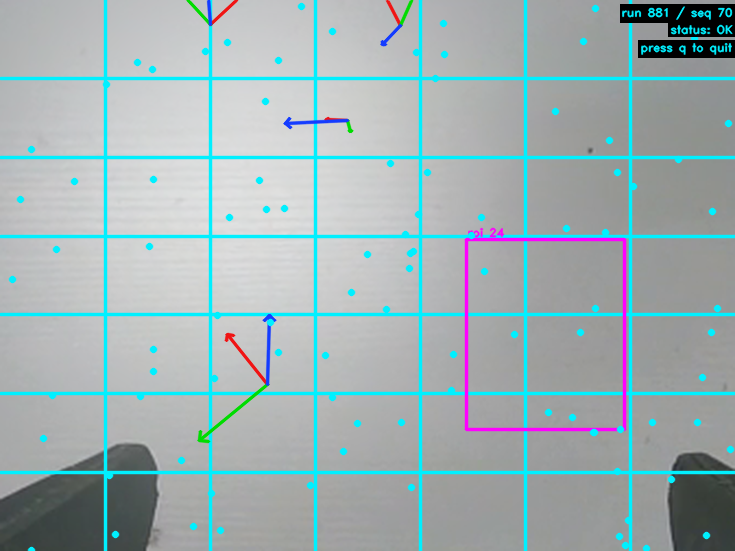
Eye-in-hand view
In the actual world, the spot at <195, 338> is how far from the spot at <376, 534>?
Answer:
10.3 centimeters or so.
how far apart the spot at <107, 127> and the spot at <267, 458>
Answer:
approx 14.6 centimeters
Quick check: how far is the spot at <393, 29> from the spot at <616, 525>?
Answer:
It comes to 22.1 centimeters.
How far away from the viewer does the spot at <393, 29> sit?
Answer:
The camera is 36.5 centimeters from the spot at <393, 29>.
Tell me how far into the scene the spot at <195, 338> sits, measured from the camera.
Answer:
Close to 33.5 centimeters.
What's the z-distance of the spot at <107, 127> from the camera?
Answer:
35.5 centimeters.
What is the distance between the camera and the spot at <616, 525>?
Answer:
It's about 31.8 centimeters away.
